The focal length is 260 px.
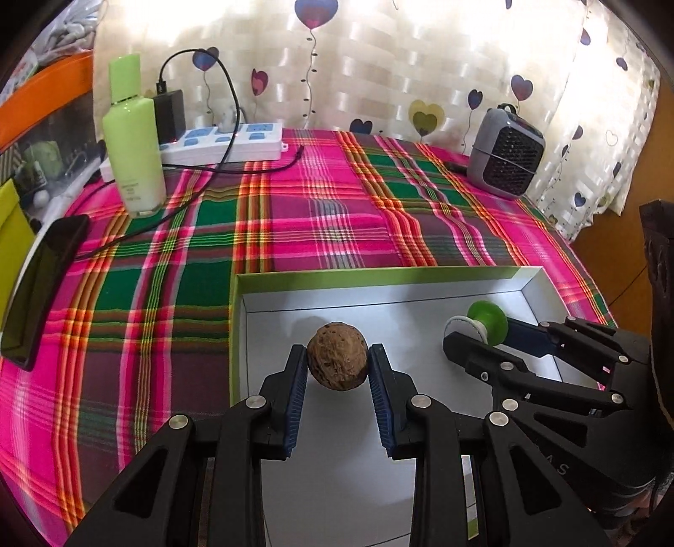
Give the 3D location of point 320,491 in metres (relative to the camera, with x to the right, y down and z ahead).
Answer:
(-0.008, 0.097, 0.095)

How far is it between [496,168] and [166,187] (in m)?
0.41

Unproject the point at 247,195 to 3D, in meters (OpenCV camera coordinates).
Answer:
(-0.081, -0.083, 0.217)

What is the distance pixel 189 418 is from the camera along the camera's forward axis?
0.06m

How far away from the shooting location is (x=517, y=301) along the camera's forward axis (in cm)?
19.1

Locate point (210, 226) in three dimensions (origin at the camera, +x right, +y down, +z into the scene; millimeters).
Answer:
(-101, -48, 187)

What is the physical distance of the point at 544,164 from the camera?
1.498ft

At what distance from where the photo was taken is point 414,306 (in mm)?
168

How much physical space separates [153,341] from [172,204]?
14.3 centimetres

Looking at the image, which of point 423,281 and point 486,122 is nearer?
point 423,281

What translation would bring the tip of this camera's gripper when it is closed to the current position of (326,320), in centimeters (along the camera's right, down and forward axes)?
(-0.6, -1.5, 2.2)

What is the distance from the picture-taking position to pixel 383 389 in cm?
8.4

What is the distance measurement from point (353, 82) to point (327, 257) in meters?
0.34

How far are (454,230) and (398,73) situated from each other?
1.044ft

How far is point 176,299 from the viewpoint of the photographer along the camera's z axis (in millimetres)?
144

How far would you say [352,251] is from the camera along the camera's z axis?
19.3 cm

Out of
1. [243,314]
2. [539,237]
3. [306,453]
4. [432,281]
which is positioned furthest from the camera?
[539,237]

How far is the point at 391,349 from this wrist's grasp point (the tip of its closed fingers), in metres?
0.04

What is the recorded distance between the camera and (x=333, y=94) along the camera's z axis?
331mm

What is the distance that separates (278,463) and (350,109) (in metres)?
0.46

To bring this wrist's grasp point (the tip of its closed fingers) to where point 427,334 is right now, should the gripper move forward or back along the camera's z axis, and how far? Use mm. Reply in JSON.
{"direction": "forward", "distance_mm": 27}

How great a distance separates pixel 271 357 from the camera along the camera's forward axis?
134mm

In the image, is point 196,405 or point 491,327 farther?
point 491,327

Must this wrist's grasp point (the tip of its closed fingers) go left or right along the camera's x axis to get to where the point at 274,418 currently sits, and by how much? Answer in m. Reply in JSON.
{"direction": "left", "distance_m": 0.019}

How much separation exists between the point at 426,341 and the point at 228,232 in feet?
0.53

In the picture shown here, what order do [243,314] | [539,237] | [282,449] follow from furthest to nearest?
[539,237] → [243,314] → [282,449]
